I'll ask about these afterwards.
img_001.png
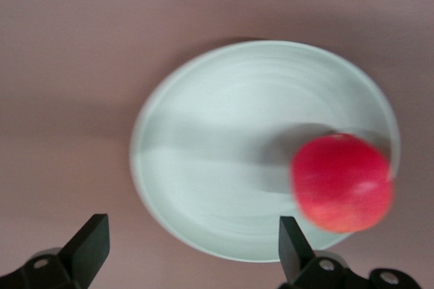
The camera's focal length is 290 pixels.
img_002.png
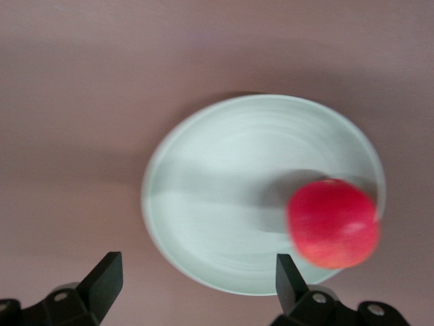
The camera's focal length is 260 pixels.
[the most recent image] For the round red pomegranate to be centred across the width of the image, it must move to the left.
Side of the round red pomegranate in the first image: right.
